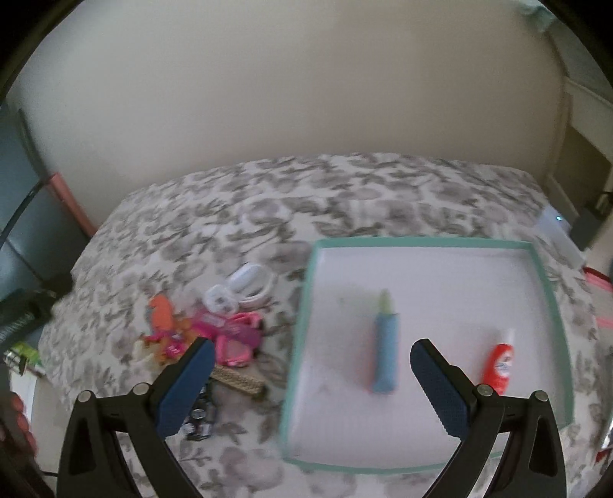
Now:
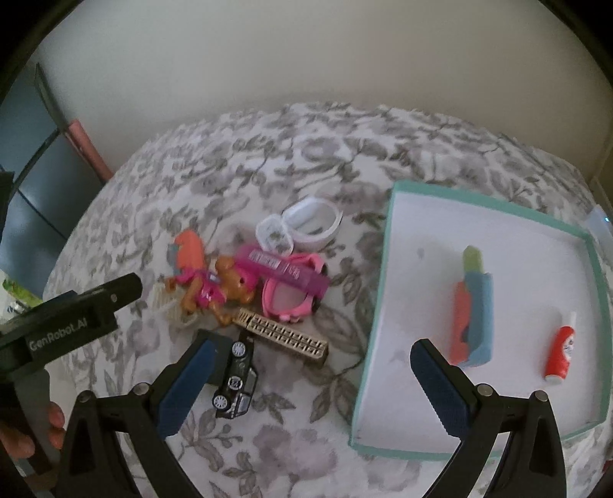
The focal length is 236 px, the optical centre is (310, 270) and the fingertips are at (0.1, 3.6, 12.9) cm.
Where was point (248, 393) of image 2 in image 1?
[210, 422]
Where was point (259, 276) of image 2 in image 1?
[212, 332]
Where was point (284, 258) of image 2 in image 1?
[228, 317]
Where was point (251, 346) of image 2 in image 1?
[210, 386]
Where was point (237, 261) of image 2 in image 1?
[195, 322]
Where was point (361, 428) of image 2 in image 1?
[298, 448]
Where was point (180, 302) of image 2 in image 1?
[155, 355]
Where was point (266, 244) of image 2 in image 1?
[214, 308]
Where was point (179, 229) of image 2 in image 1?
[153, 292]
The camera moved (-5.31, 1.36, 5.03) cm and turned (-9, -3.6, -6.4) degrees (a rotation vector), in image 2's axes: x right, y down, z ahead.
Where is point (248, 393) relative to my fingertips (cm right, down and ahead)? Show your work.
Match in image 1: (210, 422)
Lens distortion: too large to triangulate
Depth ~ 15.3 cm
Right of the camera ~ -4.6 cm
Down from the camera ~ 9.1 cm
Offset = (right, down, depth) - fingertips = (-4.6, 9.1, 15.3) - (0.1, 3.6, 12.9) = (-4.7, 5.5, 2.4) cm
Would the fingertips close on that exact spot? no
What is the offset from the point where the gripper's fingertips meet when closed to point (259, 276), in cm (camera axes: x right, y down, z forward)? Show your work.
Match in image 1: (212, 332)
Lens distortion: too large to triangulate
Depth ~ 20.4 cm
Right of the camera = (x - centre x) * depth / focal length = (259 - 310) * 20.4 / 236 = -4.4 cm
Down from the camera = (y - centre y) * depth / focal length = (276 - 270) * 20.4 / 236 = 0.5 cm
Offset = (right, down, depth) - fingertips = (-4.4, 0.5, 20.4) - (0.1, 3.6, 12.9) = (-4.5, -3.1, 7.5) cm
Would the fingertips close on that exact spot? no
